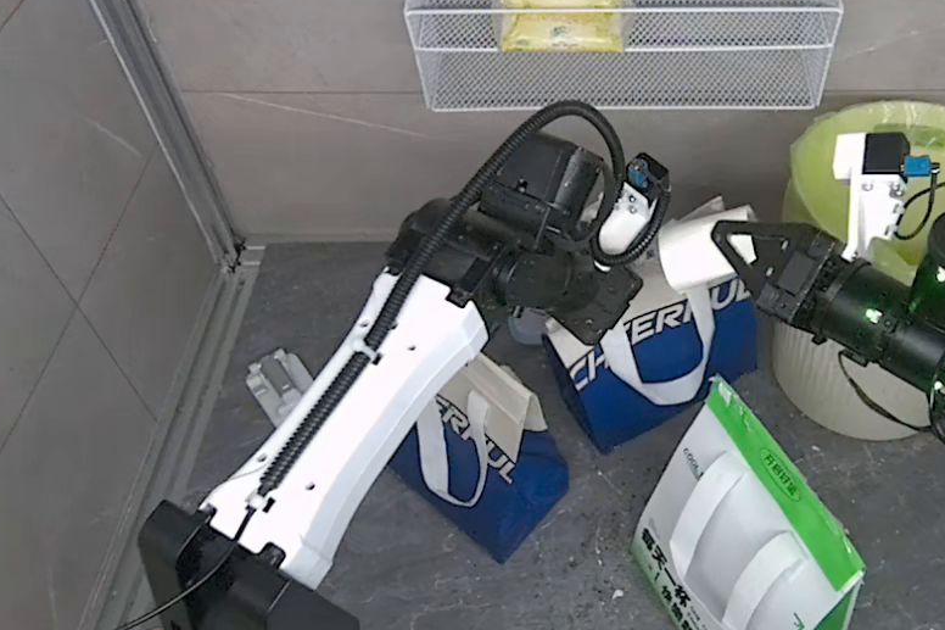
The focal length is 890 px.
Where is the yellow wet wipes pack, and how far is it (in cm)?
(543, 9), 88.8 cm
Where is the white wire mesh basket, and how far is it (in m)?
(697, 32), 0.906 m
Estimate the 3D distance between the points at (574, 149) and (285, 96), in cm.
63.8
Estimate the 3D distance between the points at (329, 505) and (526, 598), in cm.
47.8
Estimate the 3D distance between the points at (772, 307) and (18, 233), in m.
0.728
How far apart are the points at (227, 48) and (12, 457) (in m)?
0.506
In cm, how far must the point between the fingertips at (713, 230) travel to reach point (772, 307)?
10.1
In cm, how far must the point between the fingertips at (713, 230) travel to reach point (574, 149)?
12.8
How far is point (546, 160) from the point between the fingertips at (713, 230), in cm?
14.7
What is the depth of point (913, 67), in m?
1.065
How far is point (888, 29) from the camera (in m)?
1.025
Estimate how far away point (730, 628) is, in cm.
71.6
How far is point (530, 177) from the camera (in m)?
0.586
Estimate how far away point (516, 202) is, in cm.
58.9
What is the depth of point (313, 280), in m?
1.190
